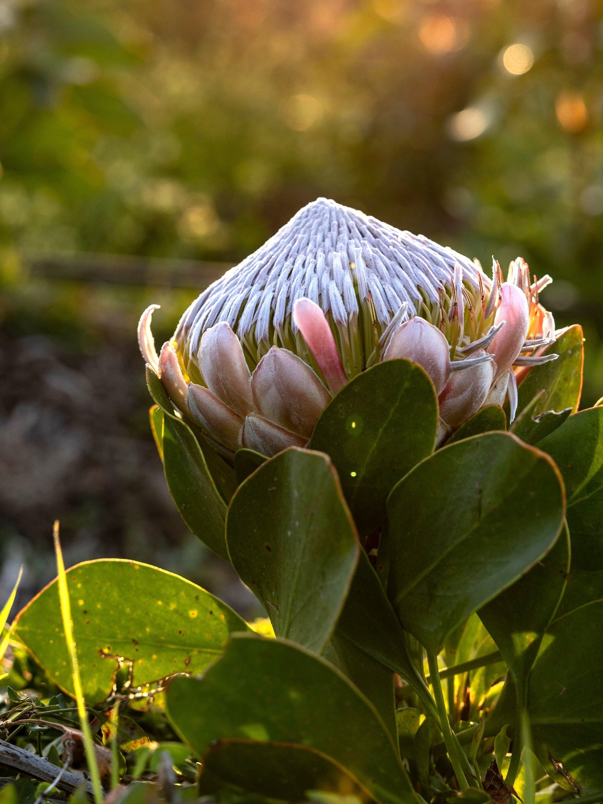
From where the picture was taken, the spot at pixel x=400, y=569 is about 41 cm away.
For the green leaf with red edge at x=125, y=625 versus the spot at pixel x=339, y=572, the deeper object is the green leaf with red edge at x=125, y=625.
The thick leaf stem at x=446, y=721 and the spot at pixel x=339, y=572 sit about 8 cm from each other.
The camera is separated from the thick leaf stem at x=446, y=721 by 40 cm.
In this image, the depth of the pink protea bracket at x=510, y=329 is roughly 43 cm.
The camera sees the spot at pixel x=412, y=592 at a depth of 40 cm.
The 3D distance between the green leaf with red edge at x=125, y=625 and the pink protea bracket at x=510, y=329 comes to 20 cm.
The spot at pixel x=137, y=574 has a depth from the camera of 44 cm.
